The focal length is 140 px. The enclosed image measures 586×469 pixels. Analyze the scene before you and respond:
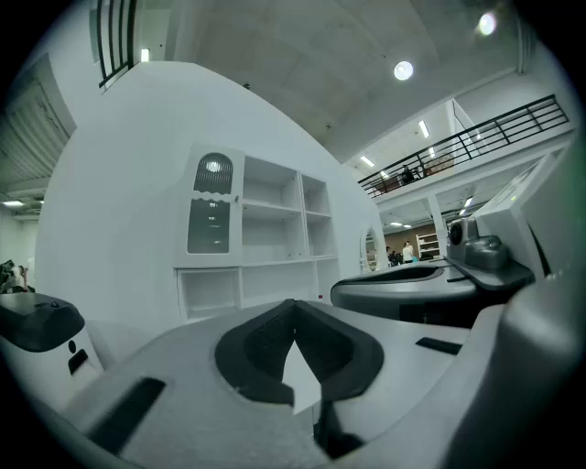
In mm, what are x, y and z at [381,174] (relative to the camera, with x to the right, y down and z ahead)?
(2899, -1954, 3952)

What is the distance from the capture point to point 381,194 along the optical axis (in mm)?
4014

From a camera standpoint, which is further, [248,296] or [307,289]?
[307,289]

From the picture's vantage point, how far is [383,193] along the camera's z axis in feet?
12.972

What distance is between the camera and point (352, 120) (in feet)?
12.323

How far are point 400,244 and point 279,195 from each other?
27.072ft

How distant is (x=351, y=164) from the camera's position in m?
5.140

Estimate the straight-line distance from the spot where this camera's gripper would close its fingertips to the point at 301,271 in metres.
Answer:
1.013

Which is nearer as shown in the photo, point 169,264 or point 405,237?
point 169,264

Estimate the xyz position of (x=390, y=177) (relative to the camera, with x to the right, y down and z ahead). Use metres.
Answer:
(3.104, -1.805, 3.751)

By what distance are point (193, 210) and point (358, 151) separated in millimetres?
5266

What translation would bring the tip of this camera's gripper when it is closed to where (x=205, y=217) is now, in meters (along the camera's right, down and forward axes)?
(-0.412, -0.125, 0.457)

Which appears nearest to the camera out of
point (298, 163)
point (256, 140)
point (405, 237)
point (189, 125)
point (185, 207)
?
point (185, 207)

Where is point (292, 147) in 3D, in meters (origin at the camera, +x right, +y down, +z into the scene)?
(-0.016, -0.915, 1.345)

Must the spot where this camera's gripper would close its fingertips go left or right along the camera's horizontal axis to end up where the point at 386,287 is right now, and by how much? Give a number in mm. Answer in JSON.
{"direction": "right", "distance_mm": 53}

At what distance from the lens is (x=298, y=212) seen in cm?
89.5

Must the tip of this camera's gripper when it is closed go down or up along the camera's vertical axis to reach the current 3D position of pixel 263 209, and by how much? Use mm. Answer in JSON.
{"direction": "up", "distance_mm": 194}

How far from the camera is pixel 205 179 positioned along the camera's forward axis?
588mm

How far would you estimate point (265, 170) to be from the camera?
3.010 ft

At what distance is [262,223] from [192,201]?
1.656ft

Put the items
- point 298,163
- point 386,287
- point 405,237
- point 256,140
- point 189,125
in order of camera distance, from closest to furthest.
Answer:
1. point 386,287
2. point 189,125
3. point 256,140
4. point 298,163
5. point 405,237

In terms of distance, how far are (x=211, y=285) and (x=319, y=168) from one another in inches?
61.13

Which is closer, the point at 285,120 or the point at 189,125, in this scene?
the point at 189,125

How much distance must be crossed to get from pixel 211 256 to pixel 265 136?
4.023 feet

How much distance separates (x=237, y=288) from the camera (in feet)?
2.086

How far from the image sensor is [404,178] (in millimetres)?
3592

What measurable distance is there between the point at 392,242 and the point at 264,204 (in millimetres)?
8390
